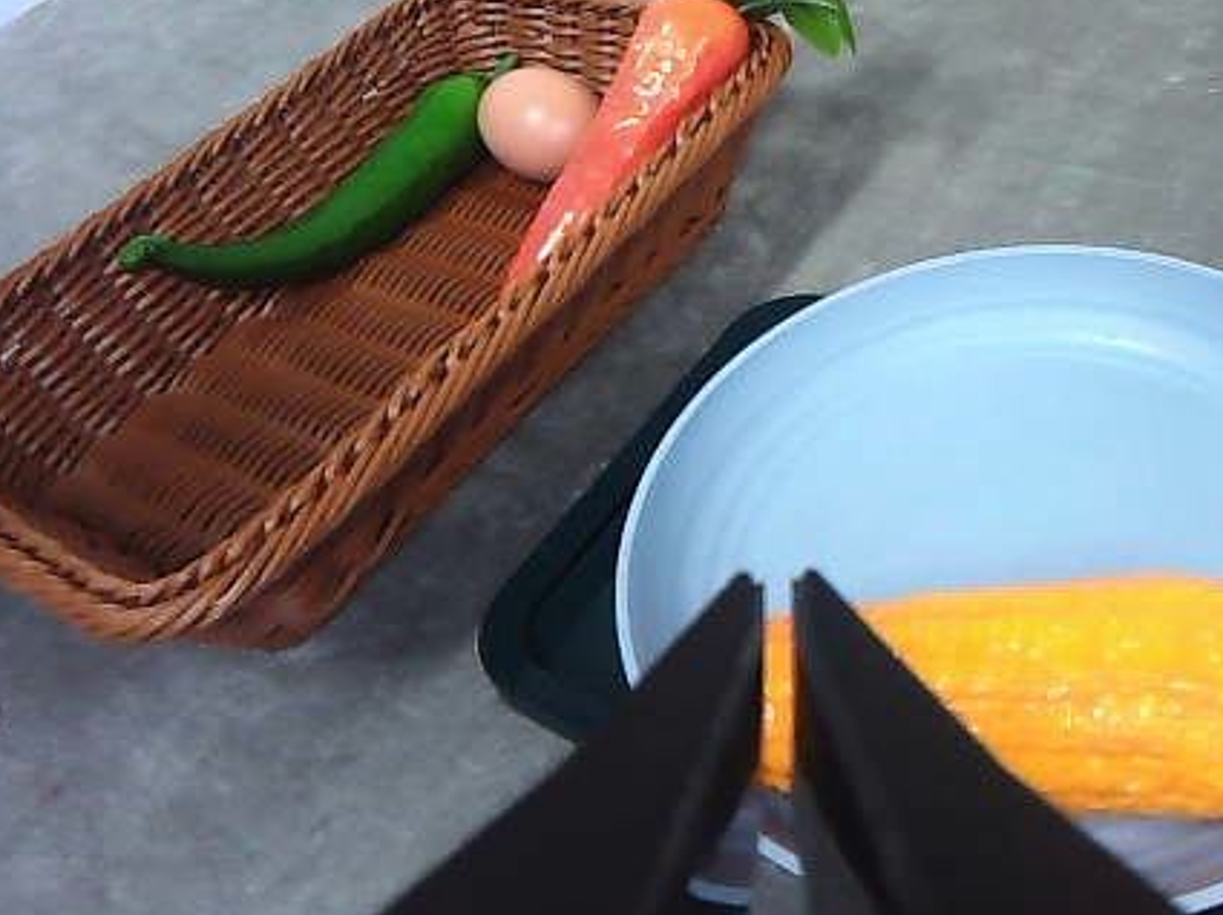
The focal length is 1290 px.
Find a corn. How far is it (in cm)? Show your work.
Pixel: (1066, 692)
Edges: (1099, 576), (1099, 809)
Apparent span = 809 - 576 = 233 px
Actual span ≈ 4.5 cm
Distance = focal length × actual span / apparent span = 1290 × 4.5 / 233 = 24.9 cm
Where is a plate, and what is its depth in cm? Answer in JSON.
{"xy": [1066, 421], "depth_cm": 36.0}
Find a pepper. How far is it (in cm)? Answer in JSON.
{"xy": [332, 202], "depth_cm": 47.2}
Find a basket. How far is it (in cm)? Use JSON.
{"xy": [263, 392], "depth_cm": 44.3}
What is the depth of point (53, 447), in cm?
43.0
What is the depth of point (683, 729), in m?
0.089
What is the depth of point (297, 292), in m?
0.479
